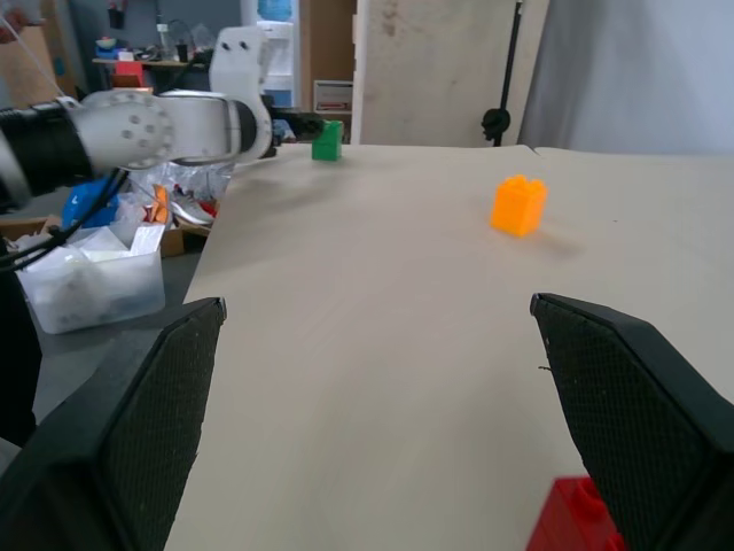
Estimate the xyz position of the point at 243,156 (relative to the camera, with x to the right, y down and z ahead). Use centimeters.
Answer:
(-10.8, -10.9, 42.1)

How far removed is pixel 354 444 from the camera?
0.190 m

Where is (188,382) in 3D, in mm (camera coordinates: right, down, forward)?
(-30, 19, 80)

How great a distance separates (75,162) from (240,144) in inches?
5.18

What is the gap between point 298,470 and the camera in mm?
179

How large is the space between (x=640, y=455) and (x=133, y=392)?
7.4 centimetres

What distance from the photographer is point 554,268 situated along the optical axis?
34.5 cm

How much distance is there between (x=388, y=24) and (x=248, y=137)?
2.532 ft

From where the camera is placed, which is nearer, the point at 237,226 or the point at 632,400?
the point at 632,400

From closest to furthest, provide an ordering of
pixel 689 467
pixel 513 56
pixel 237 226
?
1. pixel 689 467
2. pixel 237 226
3. pixel 513 56

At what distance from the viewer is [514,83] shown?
117.3cm

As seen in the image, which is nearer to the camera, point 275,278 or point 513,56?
point 275,278

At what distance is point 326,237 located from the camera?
0.367 meters

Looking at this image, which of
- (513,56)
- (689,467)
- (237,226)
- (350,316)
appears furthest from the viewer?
(513,56)

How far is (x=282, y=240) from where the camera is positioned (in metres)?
0.356

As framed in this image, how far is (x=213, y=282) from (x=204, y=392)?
0.712 feet

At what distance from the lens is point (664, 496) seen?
0.062m

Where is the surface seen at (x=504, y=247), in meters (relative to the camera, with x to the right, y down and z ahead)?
(0.117, -0.022, 0.368)

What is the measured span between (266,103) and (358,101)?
70.7 centimetres

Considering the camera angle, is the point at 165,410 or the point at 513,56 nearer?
the point at 165,410

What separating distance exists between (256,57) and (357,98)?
0.742 meters

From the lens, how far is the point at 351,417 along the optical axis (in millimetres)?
203

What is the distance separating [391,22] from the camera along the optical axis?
101.8 centimetres
